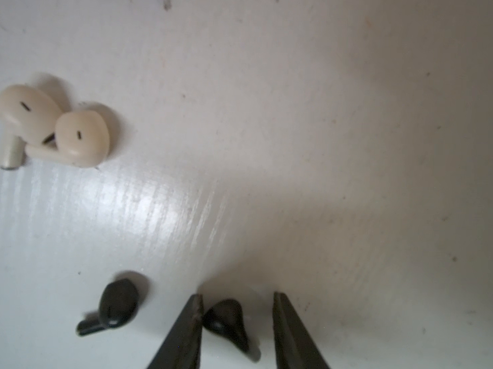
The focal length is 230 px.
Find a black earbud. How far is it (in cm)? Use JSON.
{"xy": [119, 299], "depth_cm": 8.8}
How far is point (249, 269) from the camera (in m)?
0.09
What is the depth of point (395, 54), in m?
0.08
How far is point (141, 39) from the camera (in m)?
0.07
